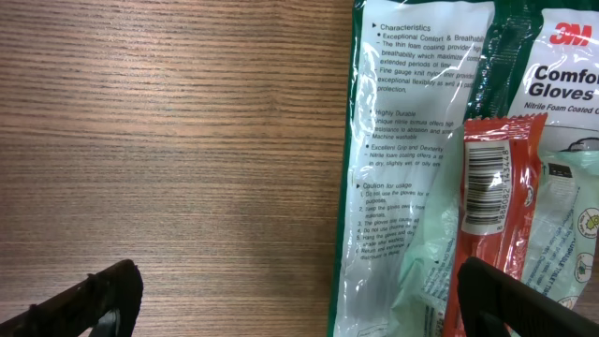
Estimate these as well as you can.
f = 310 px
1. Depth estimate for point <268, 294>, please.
0.168 m
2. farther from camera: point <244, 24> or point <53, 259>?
Point <53, 259>
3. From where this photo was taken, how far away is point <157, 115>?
0.142 m
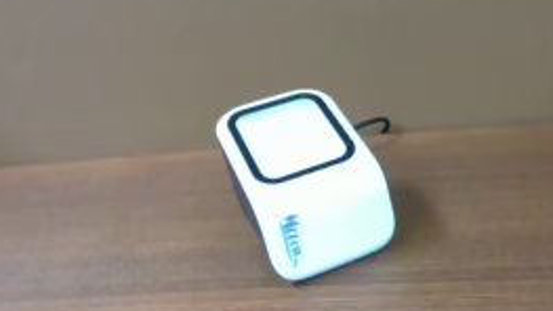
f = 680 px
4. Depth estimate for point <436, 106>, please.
0.617 m
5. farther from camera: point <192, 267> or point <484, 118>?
Point <484, 118>
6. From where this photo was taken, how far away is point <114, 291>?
0.503 m
